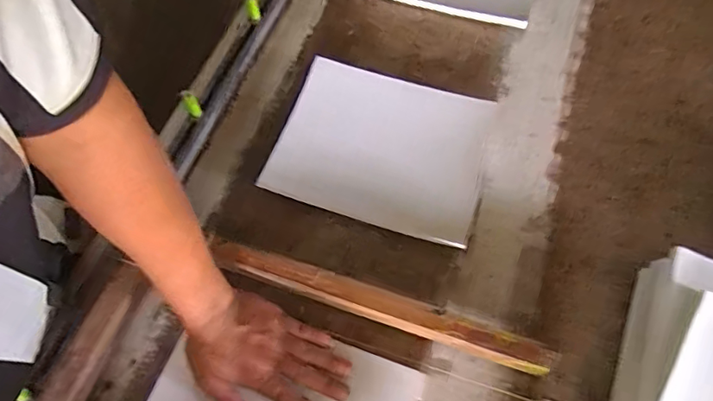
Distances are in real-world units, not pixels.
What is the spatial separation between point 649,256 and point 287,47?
563mm

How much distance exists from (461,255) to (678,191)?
0.999ft

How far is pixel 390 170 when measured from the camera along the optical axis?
2.309 ft

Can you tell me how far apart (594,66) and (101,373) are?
774 millimetres

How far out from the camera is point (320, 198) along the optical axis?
0.669 m

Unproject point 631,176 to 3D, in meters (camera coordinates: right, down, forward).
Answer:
(0.367, -0.032, 0.699)

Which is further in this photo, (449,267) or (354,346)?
(449,267)

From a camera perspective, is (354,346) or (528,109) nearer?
(354,346)

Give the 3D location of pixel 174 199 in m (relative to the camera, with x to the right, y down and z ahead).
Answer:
(-0.158, -0.001, 0.454)

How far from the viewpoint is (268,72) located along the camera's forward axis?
76.1cm

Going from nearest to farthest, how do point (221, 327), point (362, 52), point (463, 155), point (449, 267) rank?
1. point (221, 327)
2. point (449, 267)
3. point (463, 155)
4. point (362, 52)

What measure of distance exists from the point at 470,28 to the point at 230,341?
1.875 feet

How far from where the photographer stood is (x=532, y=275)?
64.1 centimetres

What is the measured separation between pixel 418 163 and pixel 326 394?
0.320 m

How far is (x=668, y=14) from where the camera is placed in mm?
815

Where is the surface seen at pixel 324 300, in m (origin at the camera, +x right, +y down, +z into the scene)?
(-0.035, 0.112, 0.587)

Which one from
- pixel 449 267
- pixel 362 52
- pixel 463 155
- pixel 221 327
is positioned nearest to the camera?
pixel 221 327

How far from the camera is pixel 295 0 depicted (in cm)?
81.7

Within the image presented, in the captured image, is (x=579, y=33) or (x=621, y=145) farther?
(x=579, y=33)

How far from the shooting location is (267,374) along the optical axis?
548mm

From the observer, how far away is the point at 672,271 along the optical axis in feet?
1.885

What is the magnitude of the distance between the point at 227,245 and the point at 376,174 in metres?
0.222

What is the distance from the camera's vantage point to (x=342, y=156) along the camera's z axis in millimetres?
710
